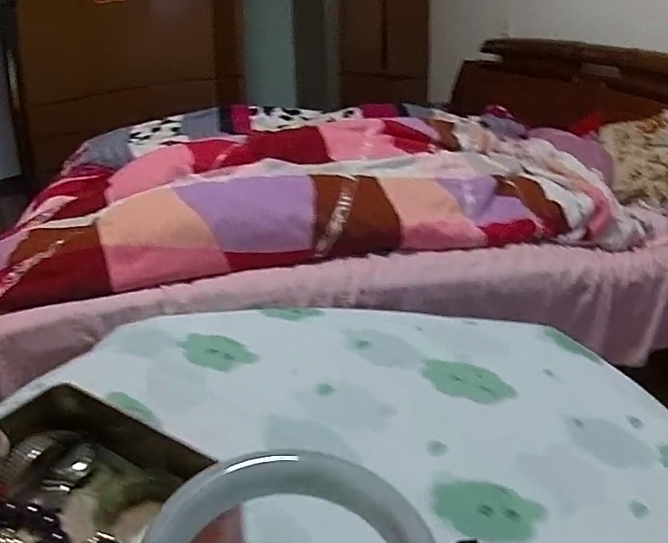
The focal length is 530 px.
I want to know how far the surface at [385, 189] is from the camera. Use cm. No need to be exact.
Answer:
Its depth is about 111 centimeters.
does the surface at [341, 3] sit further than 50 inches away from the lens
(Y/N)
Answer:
Y.
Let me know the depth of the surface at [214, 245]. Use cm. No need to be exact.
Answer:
It's about 92 centimeters away.
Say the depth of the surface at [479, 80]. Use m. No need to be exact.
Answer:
Depth: 2.68 meters.
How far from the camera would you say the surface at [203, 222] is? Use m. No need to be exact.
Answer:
Somewhere near 0.93 meters.
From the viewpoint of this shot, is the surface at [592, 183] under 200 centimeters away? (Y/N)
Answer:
Y.
